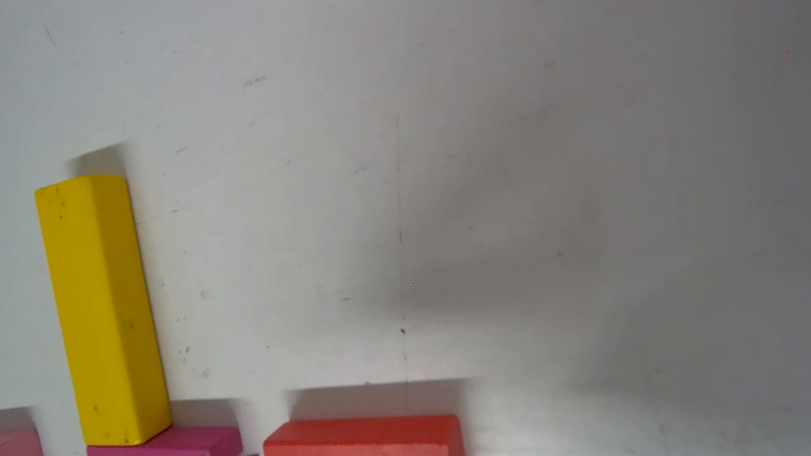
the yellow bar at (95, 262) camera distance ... 150 millimeters
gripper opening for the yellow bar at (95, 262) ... 33 millimeters
